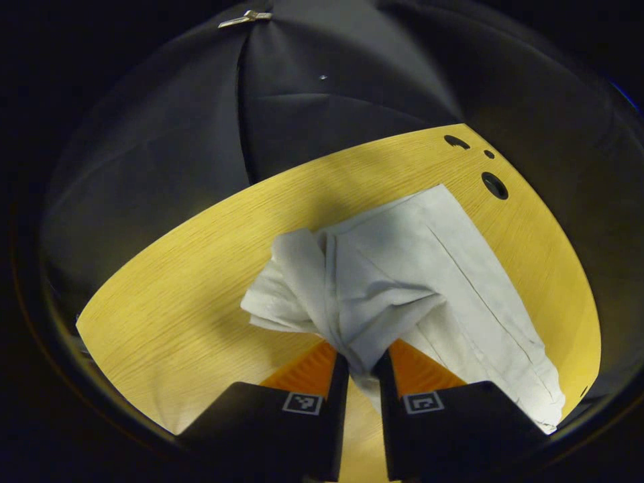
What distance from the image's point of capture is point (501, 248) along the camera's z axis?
0.19 m

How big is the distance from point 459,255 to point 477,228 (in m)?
0.06

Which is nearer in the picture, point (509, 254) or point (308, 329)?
point (308, 329)

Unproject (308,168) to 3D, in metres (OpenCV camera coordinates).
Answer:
(-0.015, -0.079, 0.196)

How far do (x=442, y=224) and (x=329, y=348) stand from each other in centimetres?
16.4

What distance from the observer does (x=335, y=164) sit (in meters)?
0.20

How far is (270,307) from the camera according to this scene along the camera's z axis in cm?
13.3

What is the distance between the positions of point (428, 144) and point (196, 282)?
338 millimetres

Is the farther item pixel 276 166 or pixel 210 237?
pixel 276 166

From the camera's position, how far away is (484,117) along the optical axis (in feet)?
0.91

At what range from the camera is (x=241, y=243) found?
156 millimetres

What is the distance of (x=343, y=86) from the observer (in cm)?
35.8

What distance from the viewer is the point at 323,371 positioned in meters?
0.09

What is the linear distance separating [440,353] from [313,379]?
10.5cm

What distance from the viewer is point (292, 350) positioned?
12.5cm

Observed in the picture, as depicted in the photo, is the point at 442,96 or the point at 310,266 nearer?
the point at 310,266

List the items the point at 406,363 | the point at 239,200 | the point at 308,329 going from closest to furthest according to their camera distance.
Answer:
1. the point at 406,363
2. the point at 308,329
3. the point at 239,200

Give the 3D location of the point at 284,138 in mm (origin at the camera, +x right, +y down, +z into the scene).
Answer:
(-98, -272, 449)

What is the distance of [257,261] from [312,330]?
67 mm

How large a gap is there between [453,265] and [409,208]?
0.239 ft

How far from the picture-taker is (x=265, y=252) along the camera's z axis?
155 millimetres

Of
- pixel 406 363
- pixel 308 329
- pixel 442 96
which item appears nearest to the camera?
pixel 406 363

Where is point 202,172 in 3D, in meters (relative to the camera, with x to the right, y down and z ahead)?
(-0.295, -0.183, 0.434)
